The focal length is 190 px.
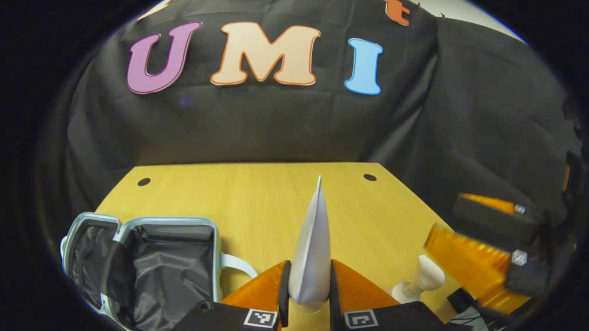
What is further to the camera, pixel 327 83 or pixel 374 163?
pixel 374 163

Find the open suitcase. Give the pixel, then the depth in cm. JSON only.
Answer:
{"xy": [170, 266], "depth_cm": 23.2}

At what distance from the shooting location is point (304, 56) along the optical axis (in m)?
0.516

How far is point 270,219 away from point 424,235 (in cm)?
40.8

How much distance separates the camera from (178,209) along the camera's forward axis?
40.4 centimetres

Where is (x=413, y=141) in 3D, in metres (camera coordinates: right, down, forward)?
(0.545, -0.145, 0.736)

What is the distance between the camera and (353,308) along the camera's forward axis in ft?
0.200

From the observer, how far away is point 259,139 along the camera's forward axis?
2.104 ft

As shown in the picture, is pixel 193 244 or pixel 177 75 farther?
pixel 177 75

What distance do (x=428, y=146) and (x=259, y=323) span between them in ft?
3.145

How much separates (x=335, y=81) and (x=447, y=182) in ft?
2.274

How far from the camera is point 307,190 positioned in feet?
1.765

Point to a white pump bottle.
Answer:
(421, 278)

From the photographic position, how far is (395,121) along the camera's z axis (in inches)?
28.31

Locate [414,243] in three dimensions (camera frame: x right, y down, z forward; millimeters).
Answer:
(290, 210, 345)

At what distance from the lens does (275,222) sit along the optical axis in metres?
0.403

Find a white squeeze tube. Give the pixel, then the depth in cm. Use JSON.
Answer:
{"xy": [313, 247], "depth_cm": 10.2}

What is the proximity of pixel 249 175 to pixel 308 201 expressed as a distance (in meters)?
0.225

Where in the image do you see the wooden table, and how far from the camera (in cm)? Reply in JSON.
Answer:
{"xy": [254, 200], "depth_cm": 47.2}

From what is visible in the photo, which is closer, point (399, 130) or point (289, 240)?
point (289, 240)

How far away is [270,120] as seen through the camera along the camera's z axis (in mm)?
615
